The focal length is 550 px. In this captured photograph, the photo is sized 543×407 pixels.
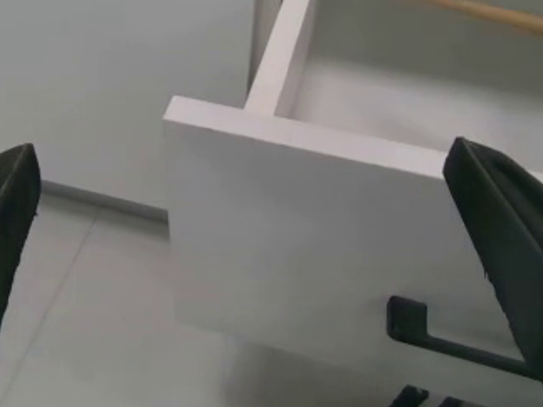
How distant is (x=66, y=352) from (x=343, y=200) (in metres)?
0.544

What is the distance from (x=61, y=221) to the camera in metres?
0.783

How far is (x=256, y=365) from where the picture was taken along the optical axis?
70.2 cm

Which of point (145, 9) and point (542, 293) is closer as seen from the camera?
point (542, 293)

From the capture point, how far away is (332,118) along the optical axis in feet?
1.636

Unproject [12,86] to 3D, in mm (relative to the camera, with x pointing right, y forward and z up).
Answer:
(-297, 587, 133)

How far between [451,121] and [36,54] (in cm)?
41.9

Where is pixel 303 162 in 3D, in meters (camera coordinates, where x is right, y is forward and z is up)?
(0.013, 0.251, 0.019)

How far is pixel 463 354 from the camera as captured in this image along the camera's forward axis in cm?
30.7

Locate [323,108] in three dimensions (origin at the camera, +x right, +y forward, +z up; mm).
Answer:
(45, 506, 87)

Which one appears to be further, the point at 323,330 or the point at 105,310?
the point at 105,310

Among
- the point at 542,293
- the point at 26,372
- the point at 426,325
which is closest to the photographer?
the point at 542,293

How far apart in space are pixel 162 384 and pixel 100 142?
0.309 m

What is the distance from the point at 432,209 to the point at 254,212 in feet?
0.280

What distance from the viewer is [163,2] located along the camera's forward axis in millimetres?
473

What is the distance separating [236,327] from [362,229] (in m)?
0.145

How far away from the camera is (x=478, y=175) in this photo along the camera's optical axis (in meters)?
0.124

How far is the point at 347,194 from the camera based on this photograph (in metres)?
0.261

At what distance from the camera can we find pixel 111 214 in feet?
2.622

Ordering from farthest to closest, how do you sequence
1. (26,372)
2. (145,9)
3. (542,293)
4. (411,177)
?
(26,372) > (145,9) > (411,177) > (542,293)

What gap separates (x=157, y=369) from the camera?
2.241 feet

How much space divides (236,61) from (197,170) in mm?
266

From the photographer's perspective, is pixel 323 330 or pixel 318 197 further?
pixel 323 330
